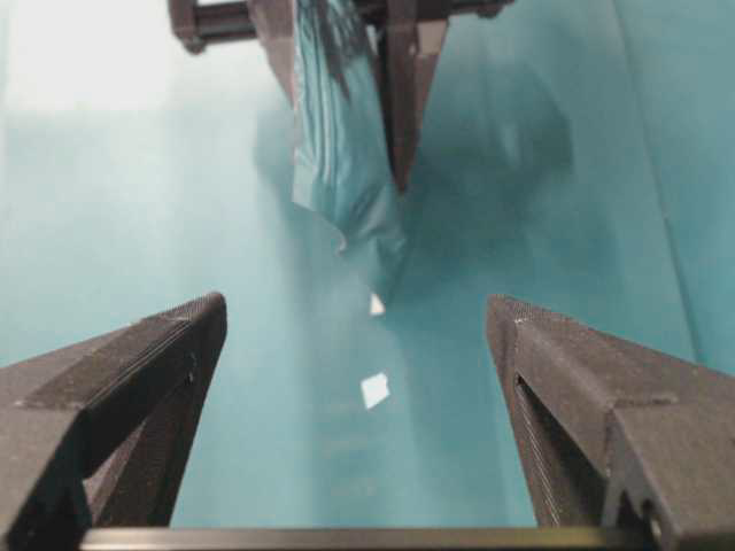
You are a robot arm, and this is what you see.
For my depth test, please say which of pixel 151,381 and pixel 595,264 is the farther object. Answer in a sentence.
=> Seen from the camera, of pixel 151,381 and pixel 595,264 the further one is pixel 595,264.
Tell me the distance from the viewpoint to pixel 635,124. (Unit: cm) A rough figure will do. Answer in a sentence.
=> In camera coordinates, pixel 635,124 has a depth of 39 centimeters.
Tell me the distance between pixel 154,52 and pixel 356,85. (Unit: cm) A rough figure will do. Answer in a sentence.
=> The 3D distance between pixel 154,52 and pixel 356,85 comes to 19 centimeters.
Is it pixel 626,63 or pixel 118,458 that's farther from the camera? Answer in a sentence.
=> Between pixel 626,63 and pixel 118,458, the object deeper in the scene is pixel 626,63.
